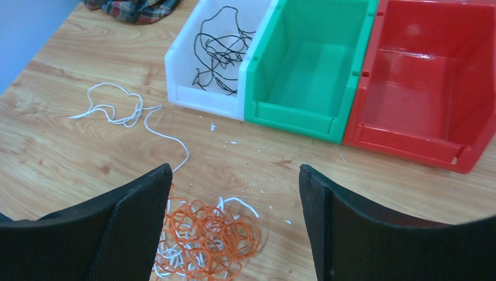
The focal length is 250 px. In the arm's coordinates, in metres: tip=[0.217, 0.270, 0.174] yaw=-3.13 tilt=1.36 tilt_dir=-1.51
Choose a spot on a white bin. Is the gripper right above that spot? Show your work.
White bin: at (212, 100)
Going straight down, the gripper lands at: (272, 221)
Gap right in the image ≈ -0.066 m
Gap up in the image ≈ 0.149 m
Image right, in the arm's axes = (cos(yaw), sin(yaw)) = (cos(-3.13), sin(-3.13)) = (-1.000, -0.012)
Image up, in the arm's axes = (-sin(yaw), cos(yaw)) = (0.012, -1.000)
Move = gap right × image right + gap up × image up = -0.066 × (-1.000, -0.012) + 0.149 × (0.012, -1.000) = (0.068, -0.148) m
Goal = tip + move = (0.217, 0.270) + (0.068, -0.148) = (0.285, 0.122) m
Length of the move = √(0.068² + (-0.148)²) = 0.163 m
Lined up (within 0.02 m)? 0.163 ≥ 0.02, so no
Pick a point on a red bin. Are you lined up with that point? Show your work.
Red bin: at (422, 120)
Going straight down, the gripper lands at: (272, 221)
Gap right in the image ≈ 0.187 m
Gap up in the image ≈ 0.108 m
Image right, in the arm's axes = (cos(yaw), sin(yaw)) = (cos(-3.13), sin(-3.13)) = (-1.000, -0.012)
Image up, in the arm's axes = (-sin(yaw), cos(yaw)) = (0.012, -1.000)
Move = gap right × image right + gap up × image up = 0.187 × (-1.000, -0.012) + 0.108 × (0.012, -1.000) = (-0.186, -0.110) m
Goal = tip + move = (0.217, 0.270) + (-0.186, -0.110) = (0.031, 0.160) m
Length of the move = √((-0.186)² + (-0.110)²) = 0.216 m
Lined up (within 0.02 m)? 0.216 ≥ 0.02, so no
